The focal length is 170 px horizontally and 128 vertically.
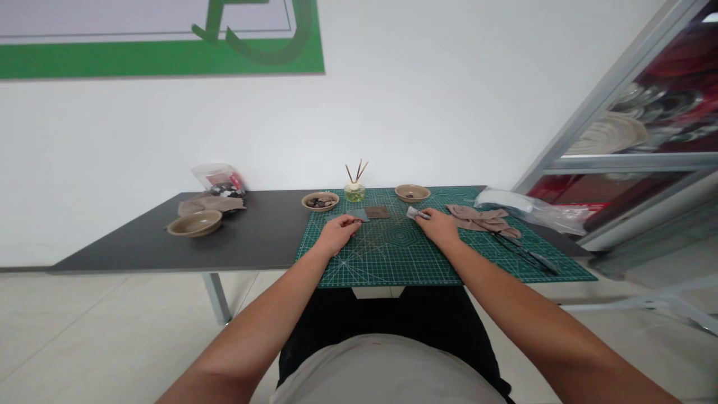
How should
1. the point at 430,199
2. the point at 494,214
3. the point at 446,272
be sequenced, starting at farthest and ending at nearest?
1. the point at 430,199
2. the point at 494,214
3. the point at 446,272

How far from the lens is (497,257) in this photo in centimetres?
38.2

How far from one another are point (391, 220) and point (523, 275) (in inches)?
11.98

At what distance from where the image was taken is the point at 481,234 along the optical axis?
44.2cm

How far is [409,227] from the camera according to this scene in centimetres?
47.3

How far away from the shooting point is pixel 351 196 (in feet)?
1.945

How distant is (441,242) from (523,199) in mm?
371

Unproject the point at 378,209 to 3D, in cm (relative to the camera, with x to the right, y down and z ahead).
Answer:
(7.0, 2.7, 54.7)

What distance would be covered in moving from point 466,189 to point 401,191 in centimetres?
25.7

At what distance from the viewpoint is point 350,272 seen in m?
0.357

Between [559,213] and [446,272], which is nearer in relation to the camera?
[446,272]

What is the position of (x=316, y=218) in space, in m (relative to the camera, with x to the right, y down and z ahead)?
(-0.117, 0.063, 0.514)

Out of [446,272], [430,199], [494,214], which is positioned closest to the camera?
[446,272]

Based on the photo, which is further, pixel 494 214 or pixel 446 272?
pixel 494 214

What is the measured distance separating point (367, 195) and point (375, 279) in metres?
0.367

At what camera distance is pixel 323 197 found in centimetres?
55.8

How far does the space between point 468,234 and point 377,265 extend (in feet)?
0.855

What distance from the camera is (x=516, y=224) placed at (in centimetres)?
48.0

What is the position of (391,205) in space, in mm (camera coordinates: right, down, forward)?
(117, 12, 571)

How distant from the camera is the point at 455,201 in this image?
0.582 m

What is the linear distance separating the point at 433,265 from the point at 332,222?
0.249 metres

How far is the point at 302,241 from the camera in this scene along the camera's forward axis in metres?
0.433
